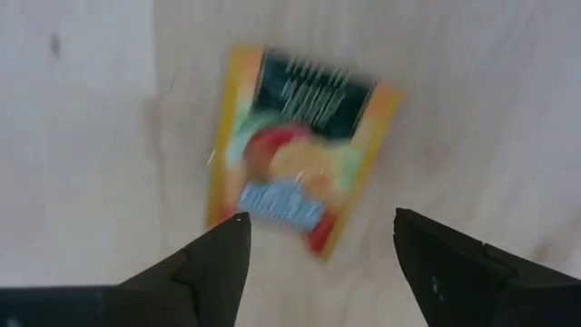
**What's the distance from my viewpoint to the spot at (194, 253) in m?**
0.071 metres

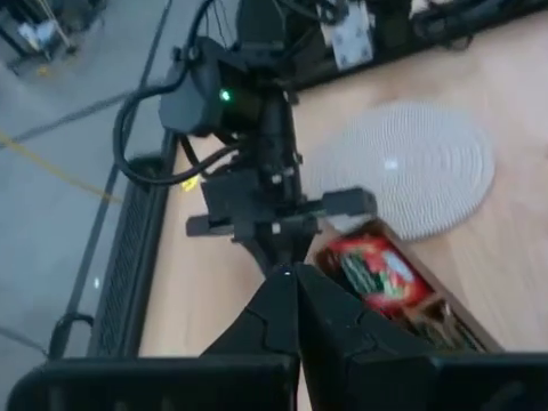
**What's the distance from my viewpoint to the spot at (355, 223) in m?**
0.399 metres

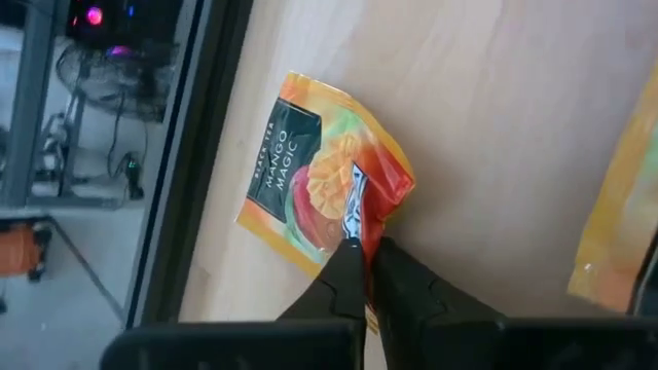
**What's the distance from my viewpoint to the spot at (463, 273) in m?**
0.075 metres

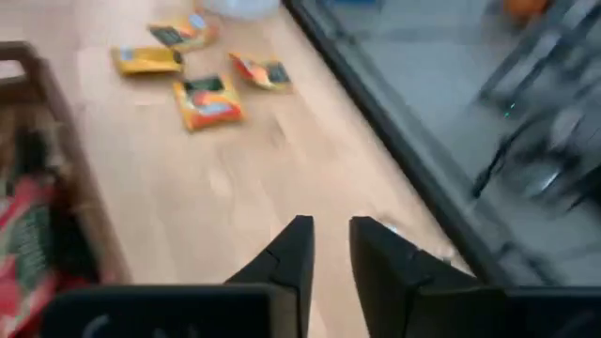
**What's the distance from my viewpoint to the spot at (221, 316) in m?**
0.035 metres

